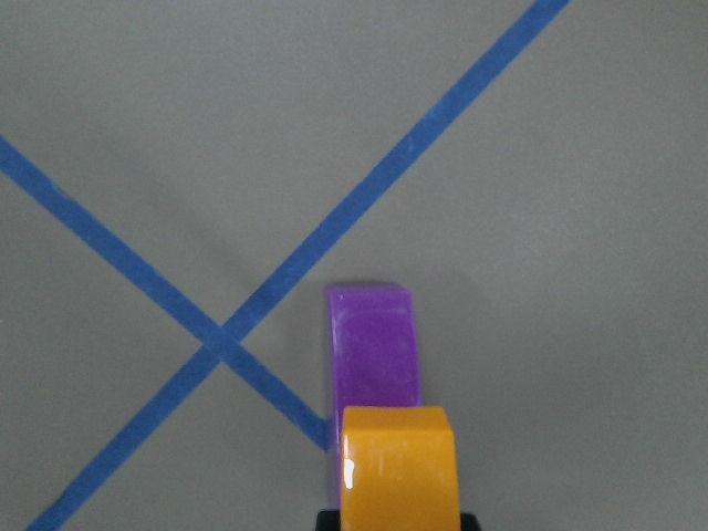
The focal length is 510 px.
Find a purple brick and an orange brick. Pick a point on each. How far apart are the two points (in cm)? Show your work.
Purple brick: at (373, 345), depth: about 18.1 cm
Orange brick: at (398, 465), depth: about 13.6 cm
Offset in the image plane: about 2.5 cm
Depth offset = 18.1 - 13.6 = 4.5 cm
Straight-line distance = sqrt(offset in the image plane^2 + depth offset^2) = sqrt(2.5^2 + 4.5^2) = 5.1 cm
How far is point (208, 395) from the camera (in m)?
0.21
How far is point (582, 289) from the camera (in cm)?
21.1
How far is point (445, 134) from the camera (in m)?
0.20
